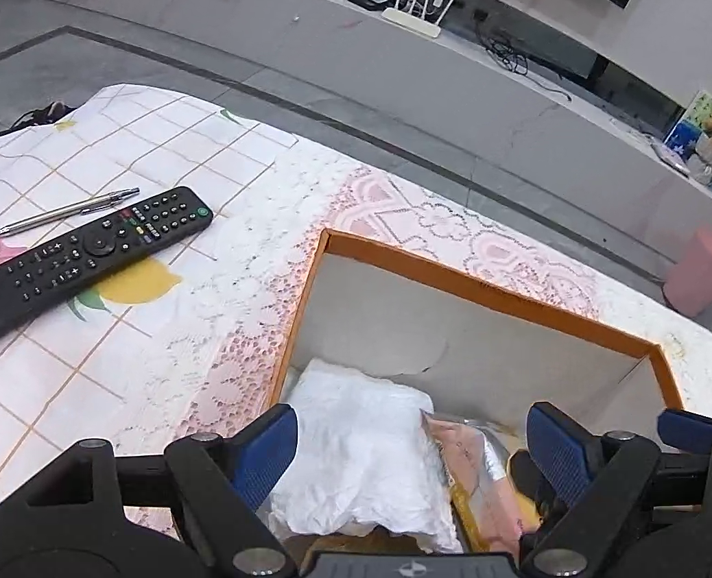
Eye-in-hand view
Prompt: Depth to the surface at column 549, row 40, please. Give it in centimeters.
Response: 156.9

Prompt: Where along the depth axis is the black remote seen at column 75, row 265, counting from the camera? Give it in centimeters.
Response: 29.6

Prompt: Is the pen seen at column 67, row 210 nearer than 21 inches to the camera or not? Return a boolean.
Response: true

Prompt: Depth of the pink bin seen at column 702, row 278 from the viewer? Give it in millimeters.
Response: 1299

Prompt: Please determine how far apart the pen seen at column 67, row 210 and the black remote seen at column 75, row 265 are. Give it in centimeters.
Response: 6.6

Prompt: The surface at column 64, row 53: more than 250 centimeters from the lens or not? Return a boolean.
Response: false

